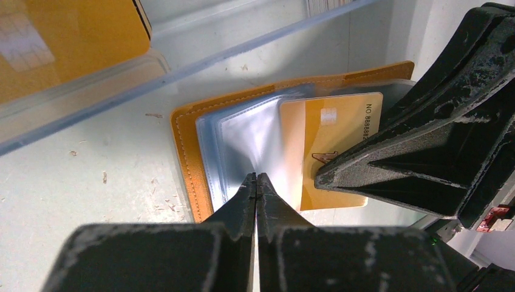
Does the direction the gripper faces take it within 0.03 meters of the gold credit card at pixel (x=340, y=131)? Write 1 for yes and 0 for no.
0

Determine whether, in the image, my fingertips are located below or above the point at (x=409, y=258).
above

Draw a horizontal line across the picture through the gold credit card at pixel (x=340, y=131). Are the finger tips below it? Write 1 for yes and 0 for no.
1

